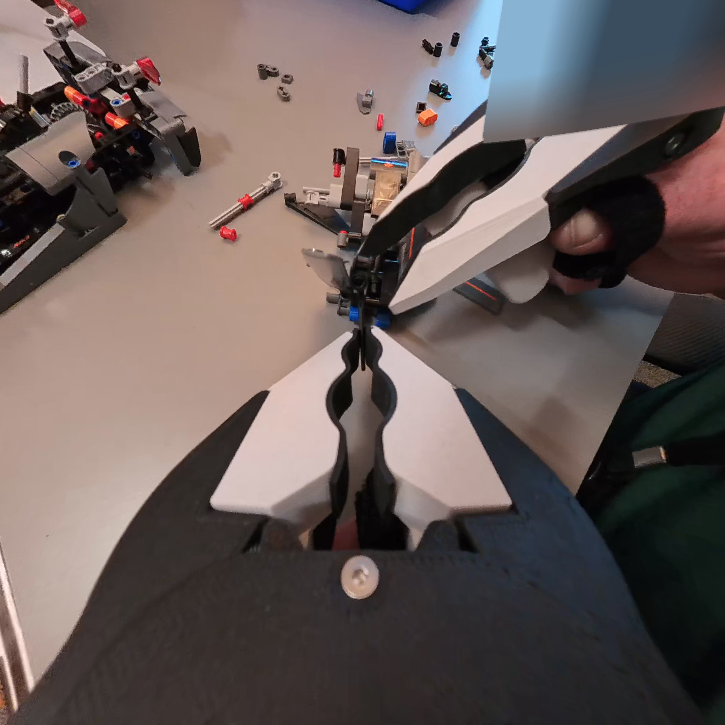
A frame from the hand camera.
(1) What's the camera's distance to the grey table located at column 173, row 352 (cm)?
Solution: 17.6
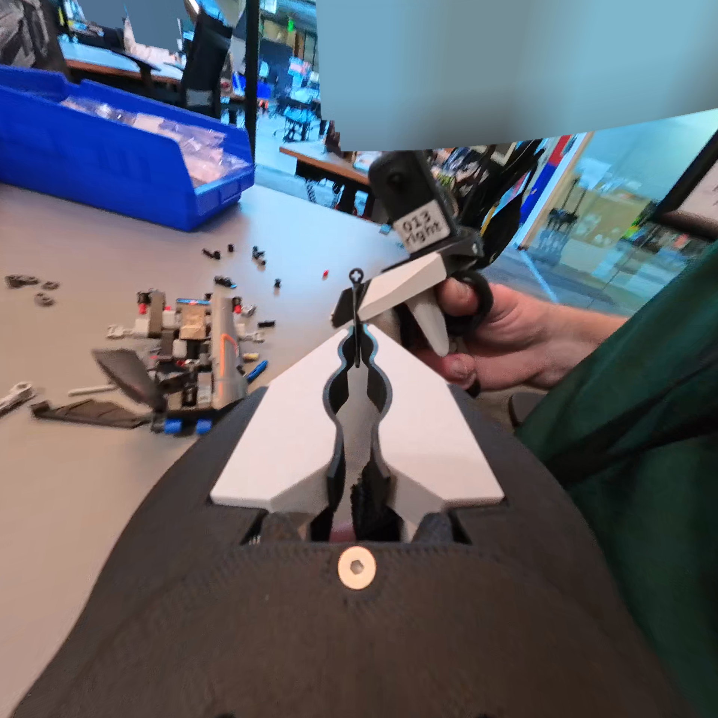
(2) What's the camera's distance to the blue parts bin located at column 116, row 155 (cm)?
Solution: 33.2
